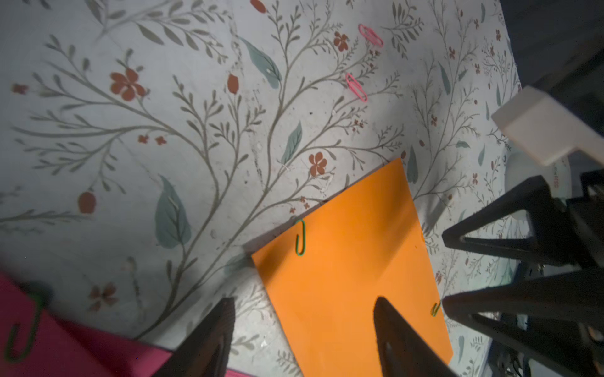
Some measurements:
Prompt: Looking at this frame, how far are the fingertips from the orange sheet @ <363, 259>?
Response: Approximately 8.5cm.

Prompt: Which way should I jog the tool to line it up with the pink paperclip @ <353, 84>, left or right?
Response: Right.

Prompt: How far are the gripper fingertips from the green paperclip @ <300, 254>?
Response: Approximately 4.4cm.

Prompt: What advance is still needed to bring the fingertips level with the pink paperclip @ <353, 84>?
Response: Approximately 11.8cm.

Prompt: Which way in the onboard image, up or down, gets the tool pointing at the pink paperclip @ <353, 84>?
Response: Up.

